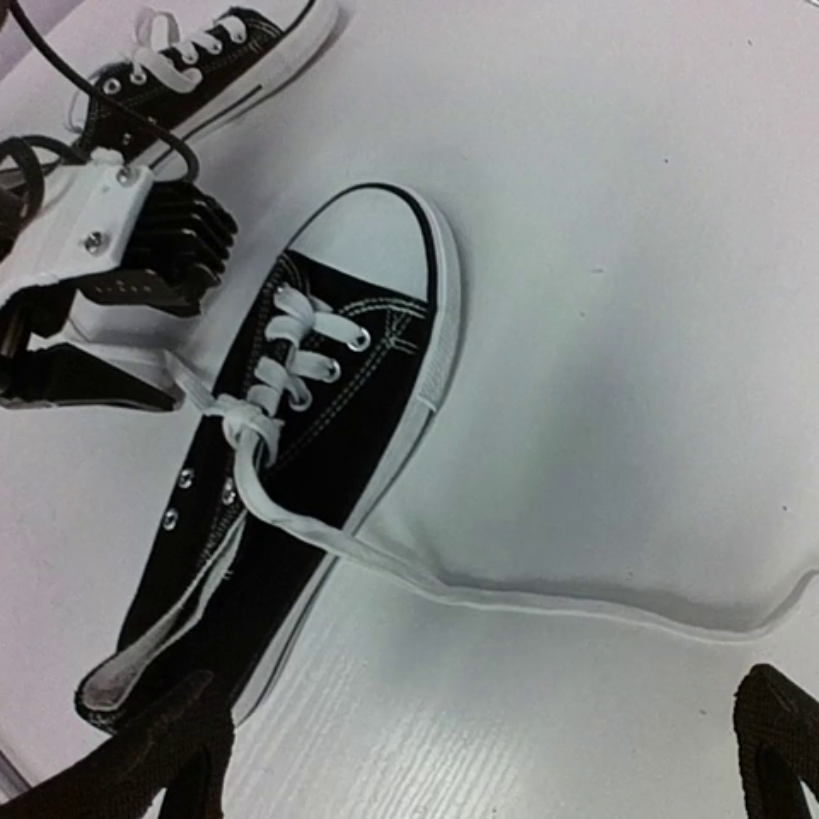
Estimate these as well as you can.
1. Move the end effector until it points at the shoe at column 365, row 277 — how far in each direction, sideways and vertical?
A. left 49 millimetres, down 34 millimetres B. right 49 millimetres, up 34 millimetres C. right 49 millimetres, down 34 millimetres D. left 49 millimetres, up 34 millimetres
D
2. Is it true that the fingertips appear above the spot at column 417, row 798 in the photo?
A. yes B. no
A
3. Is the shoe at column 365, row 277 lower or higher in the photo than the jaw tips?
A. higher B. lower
A
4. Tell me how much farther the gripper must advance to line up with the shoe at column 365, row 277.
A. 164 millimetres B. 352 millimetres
A
